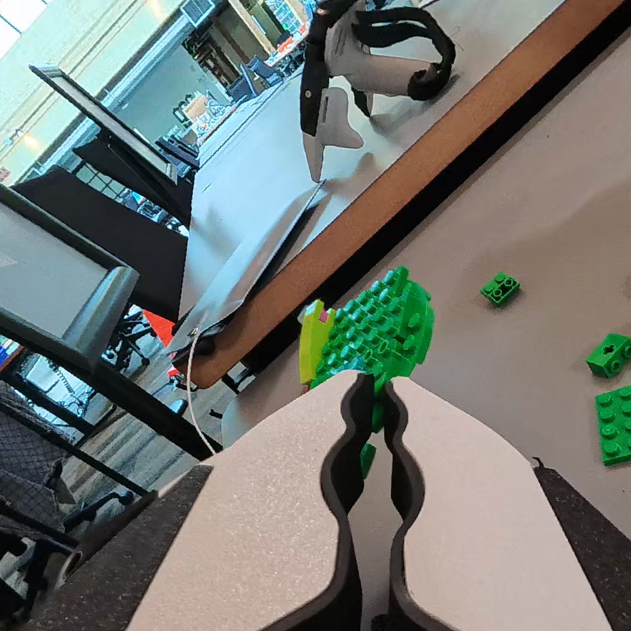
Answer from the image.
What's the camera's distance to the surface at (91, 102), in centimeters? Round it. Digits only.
132
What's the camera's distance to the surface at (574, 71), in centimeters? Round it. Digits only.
46
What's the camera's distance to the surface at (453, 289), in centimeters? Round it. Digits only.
34
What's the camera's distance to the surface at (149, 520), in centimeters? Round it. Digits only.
8
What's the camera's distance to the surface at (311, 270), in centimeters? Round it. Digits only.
45
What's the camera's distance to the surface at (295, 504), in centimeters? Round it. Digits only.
8
